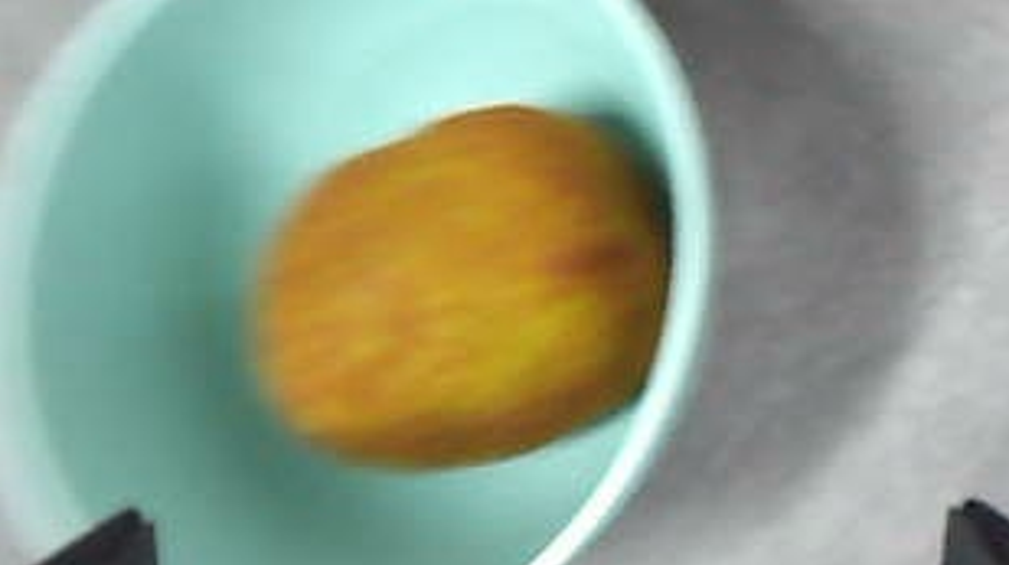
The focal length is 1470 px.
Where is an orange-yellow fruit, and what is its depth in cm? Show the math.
Position in the image: (465, 279)
Endpoints: (397, 143), (524, 447)
Apparent size = sqrt((524 - 397)**2 + (447 - 143)**2) = 329 px
Actual size ~ 5.3 cm
Depth = focal length * actual size / apparent size = 1470 * 5.3 / 329 = 23.7 cm
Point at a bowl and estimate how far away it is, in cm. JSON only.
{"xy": [318, 24], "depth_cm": 25.8}
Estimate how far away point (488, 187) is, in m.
0.228
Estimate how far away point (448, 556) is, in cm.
24.0
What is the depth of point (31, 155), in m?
0.241
